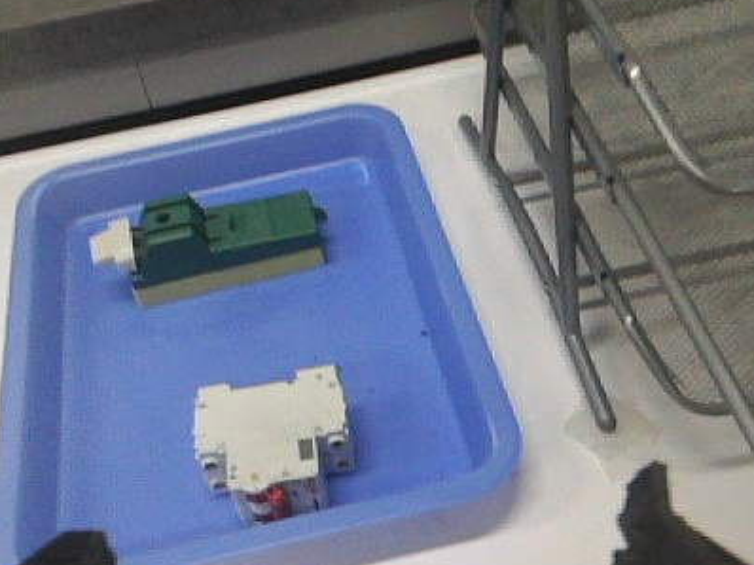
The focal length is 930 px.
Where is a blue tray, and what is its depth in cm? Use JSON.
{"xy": [105, 374], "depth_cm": 54.5}
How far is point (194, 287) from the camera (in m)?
0.572
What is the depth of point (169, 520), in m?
0.474
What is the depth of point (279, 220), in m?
0.568
